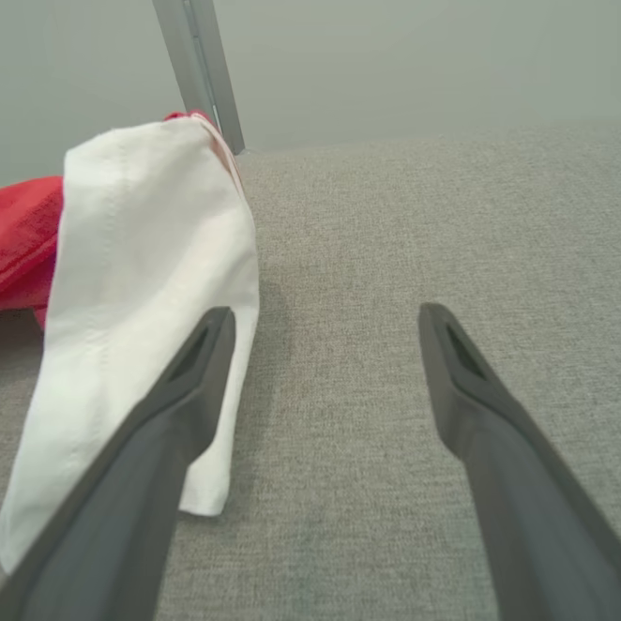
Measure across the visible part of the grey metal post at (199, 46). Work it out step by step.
Real size ~ 7.4 cm
Endpoints: (168, 54), (221, 41)
Size in the image = sqrt((221 - 168)**2 + (54 - 41)**2) = 55 px
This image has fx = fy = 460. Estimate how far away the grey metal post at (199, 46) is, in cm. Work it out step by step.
Depth = focal length * real size / size in the image = 460 * 7.4 / 55 = 61.9 cm
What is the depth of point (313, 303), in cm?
22.8
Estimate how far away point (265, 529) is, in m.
0.152
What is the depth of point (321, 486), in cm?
16.0
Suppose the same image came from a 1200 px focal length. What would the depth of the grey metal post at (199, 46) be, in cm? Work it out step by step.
Depth = focal length * real size / size in the image = 1200 * 7.4 / 55 = 161.5 cm
